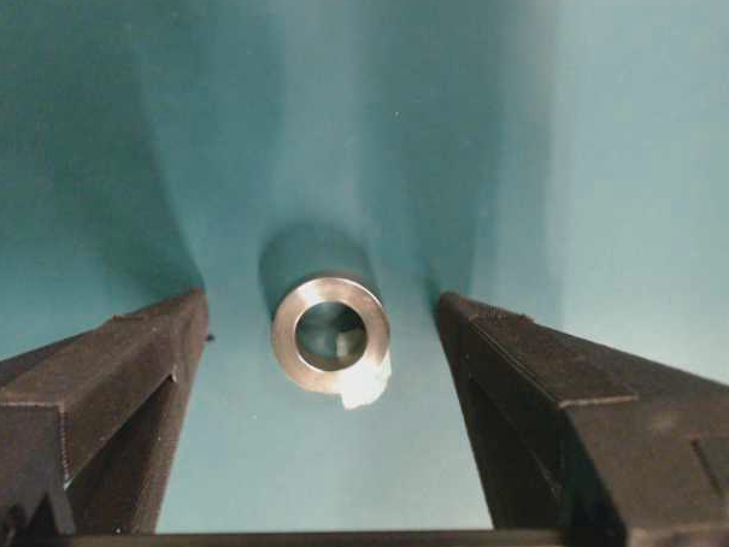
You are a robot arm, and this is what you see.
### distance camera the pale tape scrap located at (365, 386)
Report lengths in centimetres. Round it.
18

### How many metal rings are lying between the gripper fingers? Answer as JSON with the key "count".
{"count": 1}

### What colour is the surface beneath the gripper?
The surface is a blue-green teal colour.

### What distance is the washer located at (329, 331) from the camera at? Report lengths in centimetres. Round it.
17

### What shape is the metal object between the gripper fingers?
It is round, like a ring with a hole through the middle.

